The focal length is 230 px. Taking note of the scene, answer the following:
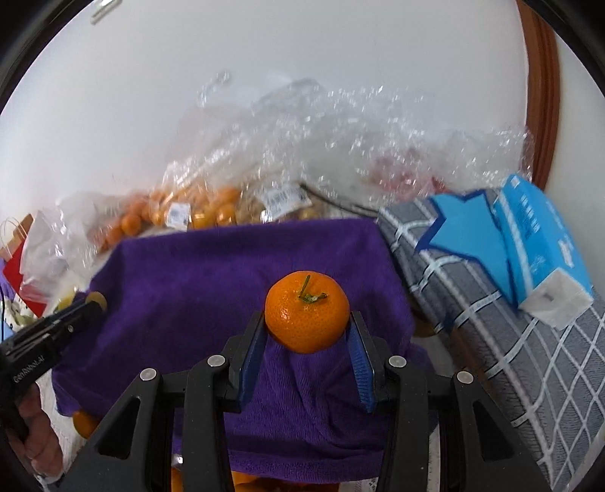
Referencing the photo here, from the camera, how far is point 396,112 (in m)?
0.268

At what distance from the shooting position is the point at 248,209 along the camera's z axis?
0.277 metres

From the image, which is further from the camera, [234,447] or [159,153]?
[159,153]

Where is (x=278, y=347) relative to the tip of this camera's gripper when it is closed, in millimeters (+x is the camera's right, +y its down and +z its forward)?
(-22, 29, 33)

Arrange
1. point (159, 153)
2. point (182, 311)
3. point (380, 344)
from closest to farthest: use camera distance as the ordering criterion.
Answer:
point (380, 344)
point (182, 311)
point (159, 153)

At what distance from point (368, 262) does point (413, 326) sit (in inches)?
3.02

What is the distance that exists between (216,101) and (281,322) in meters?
0.348

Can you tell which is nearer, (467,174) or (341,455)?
(341,455)

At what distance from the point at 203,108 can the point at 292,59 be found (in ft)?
0.509

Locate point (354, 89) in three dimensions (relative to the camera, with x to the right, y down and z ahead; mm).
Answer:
(70, -248, 273)

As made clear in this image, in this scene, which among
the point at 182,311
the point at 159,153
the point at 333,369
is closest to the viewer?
the point at 333,369

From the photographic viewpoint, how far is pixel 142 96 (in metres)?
0.252

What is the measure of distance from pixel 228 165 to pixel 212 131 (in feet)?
0.228

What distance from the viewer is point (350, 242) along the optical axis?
0.212 meters

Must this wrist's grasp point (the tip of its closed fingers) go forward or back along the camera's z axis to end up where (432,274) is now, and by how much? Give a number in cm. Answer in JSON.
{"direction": "forward", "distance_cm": 2.0}

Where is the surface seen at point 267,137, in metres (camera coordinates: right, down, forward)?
(-0.056, -0.170, 0.295)

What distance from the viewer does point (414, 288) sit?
0.586 feet

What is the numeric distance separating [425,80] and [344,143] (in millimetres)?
181

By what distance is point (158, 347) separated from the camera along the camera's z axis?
0.170 meters

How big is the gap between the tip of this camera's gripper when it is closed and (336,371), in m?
0.047

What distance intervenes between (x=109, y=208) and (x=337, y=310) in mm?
401

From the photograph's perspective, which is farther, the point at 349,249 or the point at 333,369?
the point at 349,249

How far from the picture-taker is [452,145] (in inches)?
11.37

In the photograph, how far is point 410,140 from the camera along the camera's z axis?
0.272 metres

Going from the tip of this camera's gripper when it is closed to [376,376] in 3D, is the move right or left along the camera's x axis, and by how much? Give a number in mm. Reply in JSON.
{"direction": "right", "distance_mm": 23}

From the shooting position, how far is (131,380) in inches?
5.65

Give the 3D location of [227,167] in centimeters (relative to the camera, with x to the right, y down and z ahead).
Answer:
(-11.6, -13.3, 30.9)
